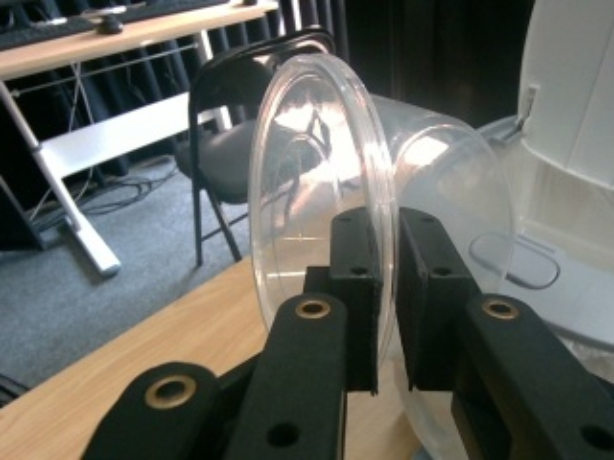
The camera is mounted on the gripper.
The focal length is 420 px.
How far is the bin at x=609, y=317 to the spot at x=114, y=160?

about 221 cm

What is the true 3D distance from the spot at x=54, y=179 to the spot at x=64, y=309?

about 52 cm

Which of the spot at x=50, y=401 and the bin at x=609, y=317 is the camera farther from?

the spot at x=50, y=401

